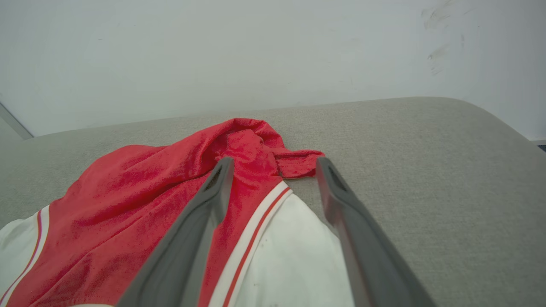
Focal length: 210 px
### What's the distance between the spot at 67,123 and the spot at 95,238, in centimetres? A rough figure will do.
75 centimetres

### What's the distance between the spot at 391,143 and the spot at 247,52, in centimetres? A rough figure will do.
41 centimetres

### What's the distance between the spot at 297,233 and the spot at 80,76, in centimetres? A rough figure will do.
77 centimetres

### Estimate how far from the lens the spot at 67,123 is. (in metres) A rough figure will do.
Its depth is about 0.70 metres.

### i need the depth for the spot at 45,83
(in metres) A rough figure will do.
Close to 0.61 metres.

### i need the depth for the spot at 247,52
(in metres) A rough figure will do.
0.52 metres or so.

